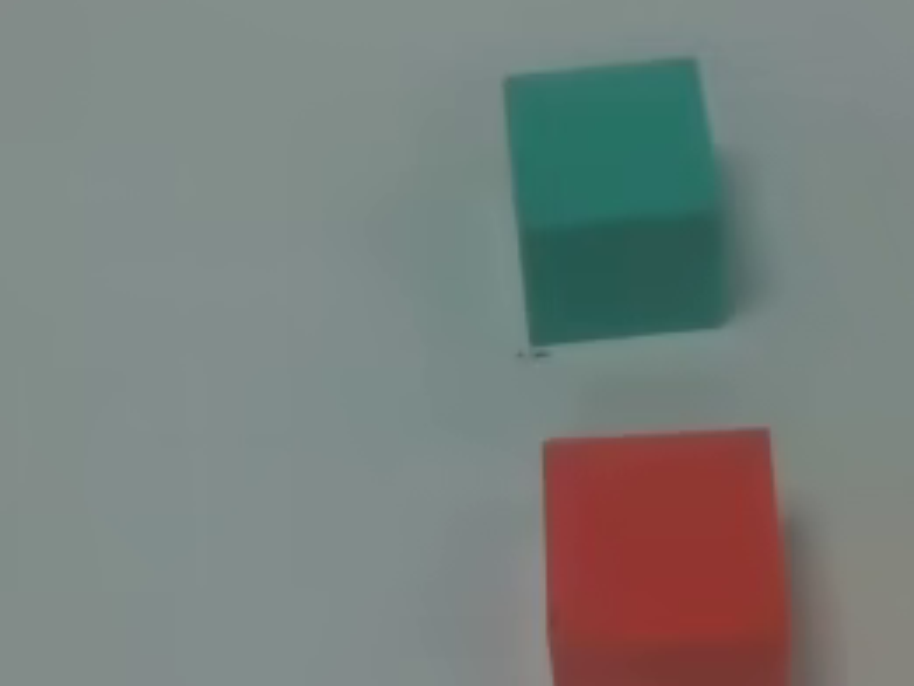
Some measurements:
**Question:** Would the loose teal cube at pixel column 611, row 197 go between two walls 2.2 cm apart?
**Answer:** no

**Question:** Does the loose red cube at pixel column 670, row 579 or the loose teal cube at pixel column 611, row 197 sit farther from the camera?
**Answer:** the loose teal cube

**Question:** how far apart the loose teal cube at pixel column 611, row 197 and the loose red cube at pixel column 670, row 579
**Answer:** 3.3 in

